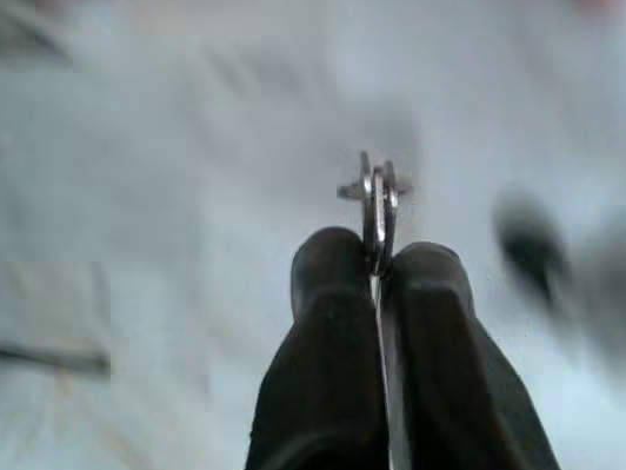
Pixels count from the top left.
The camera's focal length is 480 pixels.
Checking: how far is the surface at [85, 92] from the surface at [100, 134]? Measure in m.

0.092

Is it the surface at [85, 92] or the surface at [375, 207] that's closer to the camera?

surface at [375, 207]

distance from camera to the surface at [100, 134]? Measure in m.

0.918

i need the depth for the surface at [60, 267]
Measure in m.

0.882

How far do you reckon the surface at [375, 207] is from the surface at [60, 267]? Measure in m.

0.920

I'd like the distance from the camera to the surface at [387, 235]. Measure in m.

0.091

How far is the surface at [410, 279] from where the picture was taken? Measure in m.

0.080

